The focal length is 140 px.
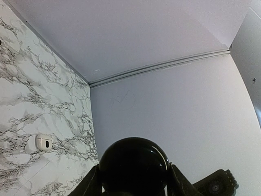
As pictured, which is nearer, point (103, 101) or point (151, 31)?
point (151, 31)

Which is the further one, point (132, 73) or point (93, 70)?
point (132, 73)

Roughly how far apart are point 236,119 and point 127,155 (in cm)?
79.2

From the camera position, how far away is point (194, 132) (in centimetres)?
64.8

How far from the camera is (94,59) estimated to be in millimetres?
649

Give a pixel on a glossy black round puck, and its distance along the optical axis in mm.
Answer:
(133, 163), 81 mm

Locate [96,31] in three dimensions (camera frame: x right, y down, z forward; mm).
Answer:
(-145, -275, 493)

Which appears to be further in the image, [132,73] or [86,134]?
[132,73]

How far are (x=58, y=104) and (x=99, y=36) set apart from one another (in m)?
0.316

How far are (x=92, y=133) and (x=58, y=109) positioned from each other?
268 mm

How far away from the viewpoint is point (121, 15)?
0.447 m

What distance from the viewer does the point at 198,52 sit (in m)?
0.743

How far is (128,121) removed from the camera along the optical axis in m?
0.735

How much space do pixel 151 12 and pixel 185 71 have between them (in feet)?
1.409

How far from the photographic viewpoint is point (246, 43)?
5.134 feet

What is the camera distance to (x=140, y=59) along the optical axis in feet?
2.392

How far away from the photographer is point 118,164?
3.18 inches

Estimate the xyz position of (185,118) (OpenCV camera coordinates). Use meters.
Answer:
(0.273, 0.093, 0.682)
